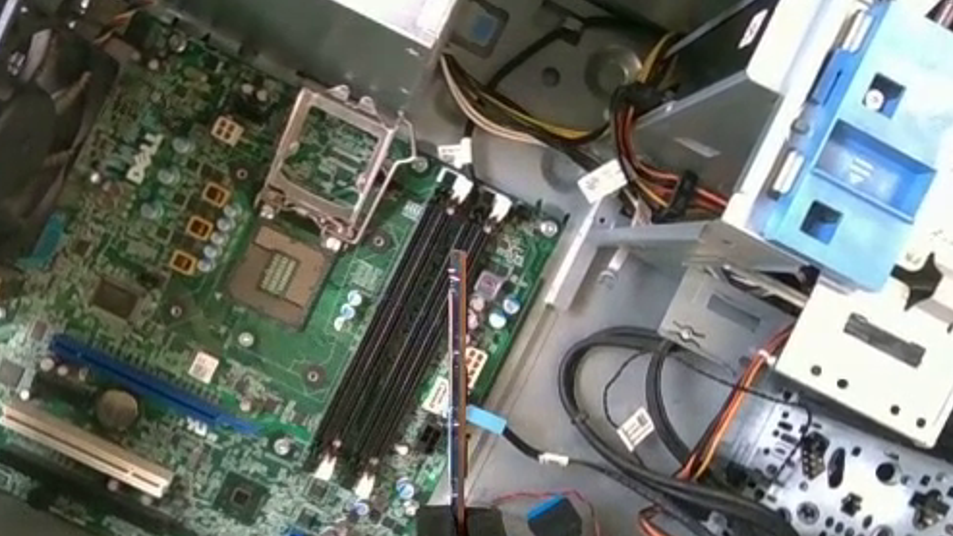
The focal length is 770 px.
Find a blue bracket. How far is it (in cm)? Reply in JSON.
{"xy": [859, 151], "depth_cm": 23.8}
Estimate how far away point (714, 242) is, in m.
0.275
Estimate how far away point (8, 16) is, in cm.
22.9
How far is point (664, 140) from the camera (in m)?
0.337
